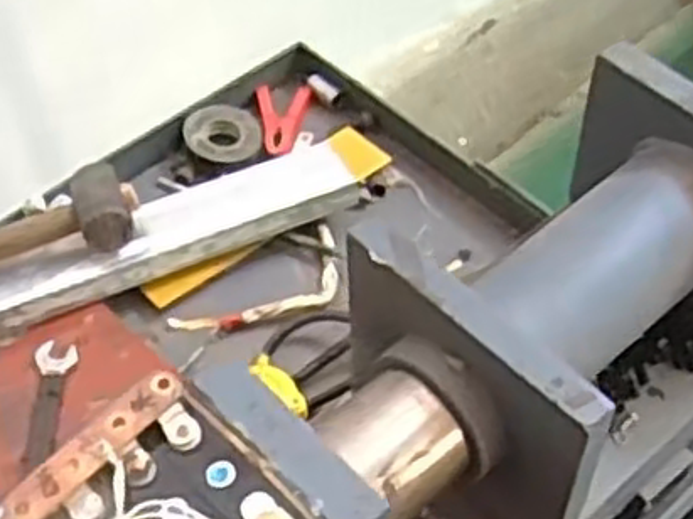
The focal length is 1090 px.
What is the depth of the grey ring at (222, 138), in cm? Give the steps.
Edges: (181, 134), (262, 134)
Real size ~ 8.0 cm
Size in the image = 262 - 181 = 81 px
Distance = focal length * real size / size in the image = 1090 * 8.0 / 81 = 107.7 cm
